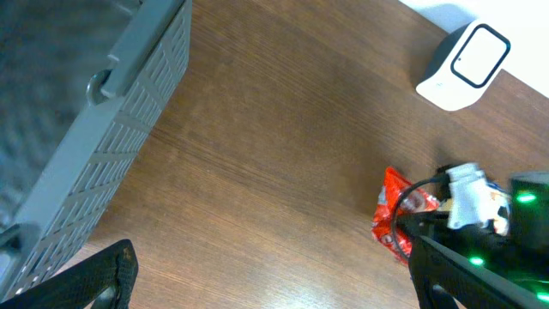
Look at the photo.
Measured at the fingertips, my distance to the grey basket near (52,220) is 13.3 cm.
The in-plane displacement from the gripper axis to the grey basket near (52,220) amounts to 12.1 cm to the left and 2.6 cm down.
